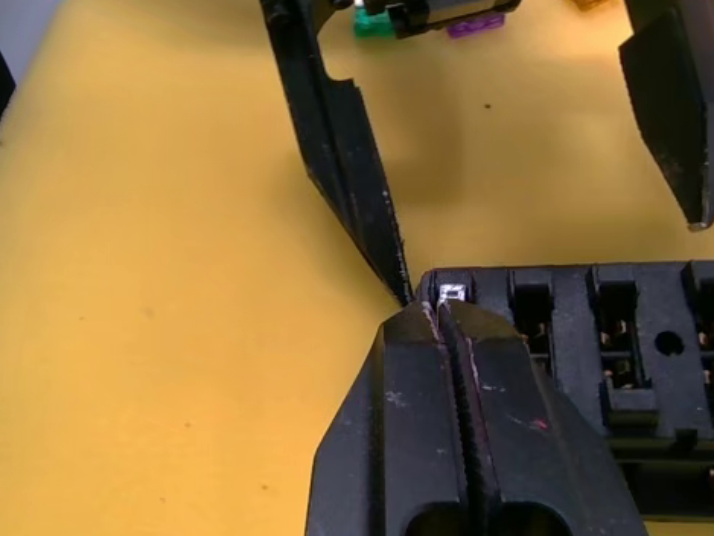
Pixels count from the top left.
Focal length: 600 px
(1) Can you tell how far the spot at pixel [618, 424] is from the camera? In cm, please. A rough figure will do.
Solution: 10 cm.
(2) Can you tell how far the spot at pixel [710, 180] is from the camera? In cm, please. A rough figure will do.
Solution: 13 cm.
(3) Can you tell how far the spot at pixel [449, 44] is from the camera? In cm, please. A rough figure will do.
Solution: 19 cm.
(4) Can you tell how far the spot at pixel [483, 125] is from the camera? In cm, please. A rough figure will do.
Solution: 17 cm.
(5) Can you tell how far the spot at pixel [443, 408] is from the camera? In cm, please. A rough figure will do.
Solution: 7 cm.
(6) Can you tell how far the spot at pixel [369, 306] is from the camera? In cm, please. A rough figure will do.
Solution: 15 cm.
